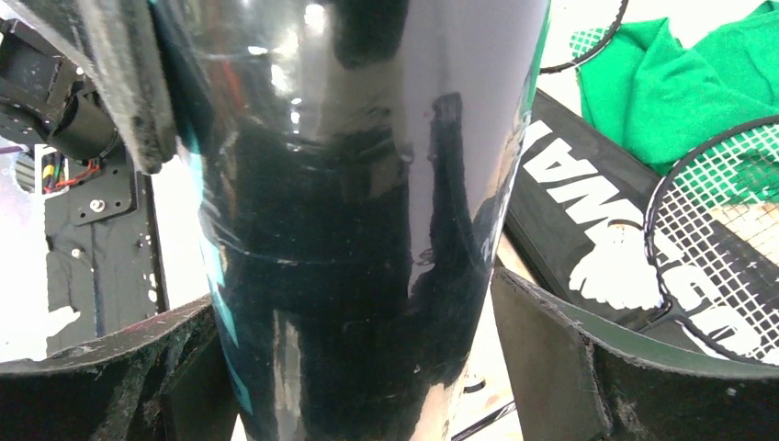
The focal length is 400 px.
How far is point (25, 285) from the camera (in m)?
0.415
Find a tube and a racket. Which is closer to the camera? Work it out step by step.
Tube: pixel (353, 100), depth ≈ 4.8 cm
Racket: pixel (712, 213), depth ≈ 33.9 cm
Comparison: 4.8 < 33.9
Answer: tube
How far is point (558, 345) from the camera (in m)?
0.092
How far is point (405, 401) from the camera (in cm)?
8.5
